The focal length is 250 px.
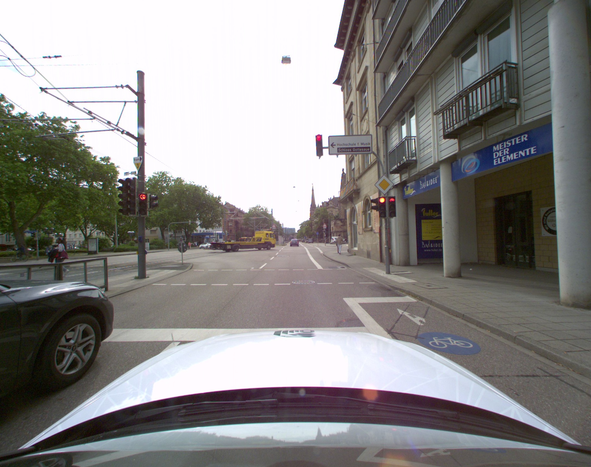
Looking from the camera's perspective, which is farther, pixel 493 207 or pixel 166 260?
pixel 166 260

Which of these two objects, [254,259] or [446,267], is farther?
[254,259]

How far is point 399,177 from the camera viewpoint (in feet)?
38.2

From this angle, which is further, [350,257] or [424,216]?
[350,257]

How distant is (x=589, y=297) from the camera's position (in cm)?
465

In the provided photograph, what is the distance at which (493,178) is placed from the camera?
443 inches

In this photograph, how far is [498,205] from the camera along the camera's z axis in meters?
11.3

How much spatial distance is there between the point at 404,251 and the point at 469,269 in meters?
2.75

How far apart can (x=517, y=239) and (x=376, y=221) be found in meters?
6.02

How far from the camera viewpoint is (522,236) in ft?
35.6

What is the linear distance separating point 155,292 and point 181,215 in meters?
67.5

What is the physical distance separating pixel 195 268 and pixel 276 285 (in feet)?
22.8

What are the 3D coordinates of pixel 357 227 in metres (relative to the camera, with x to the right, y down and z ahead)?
(4.56, -0.39, 18.65)

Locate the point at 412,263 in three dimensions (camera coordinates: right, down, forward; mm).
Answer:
(5676, 1466, 12318)

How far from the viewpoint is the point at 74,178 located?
101 ft

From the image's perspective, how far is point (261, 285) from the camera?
25.6ft

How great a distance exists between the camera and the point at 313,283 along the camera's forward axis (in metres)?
8.09

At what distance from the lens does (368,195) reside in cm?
1561

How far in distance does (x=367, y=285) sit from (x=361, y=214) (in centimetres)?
1039

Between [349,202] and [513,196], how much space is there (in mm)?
11413

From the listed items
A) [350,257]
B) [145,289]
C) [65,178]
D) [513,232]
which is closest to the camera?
[145,289]

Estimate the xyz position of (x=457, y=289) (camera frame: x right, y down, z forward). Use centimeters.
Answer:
(413, 141, 645)

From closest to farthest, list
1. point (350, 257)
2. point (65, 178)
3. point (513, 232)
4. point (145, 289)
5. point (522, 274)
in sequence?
1. point (145, 289)
2. point (522, 274)
3. point (513, 232)
4. point (350, 257)
5. point (65, 178)
